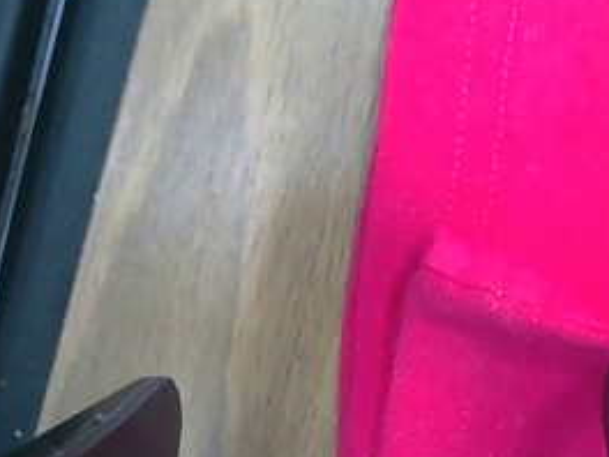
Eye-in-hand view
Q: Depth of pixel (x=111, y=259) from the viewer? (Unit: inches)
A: 7.0
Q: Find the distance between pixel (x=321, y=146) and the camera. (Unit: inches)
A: 6.7
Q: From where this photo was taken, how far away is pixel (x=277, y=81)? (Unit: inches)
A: 6.7
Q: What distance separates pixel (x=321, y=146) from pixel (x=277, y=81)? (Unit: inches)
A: 0.6
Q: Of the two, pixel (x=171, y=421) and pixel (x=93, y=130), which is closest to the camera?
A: pixel (x=171, y=421)
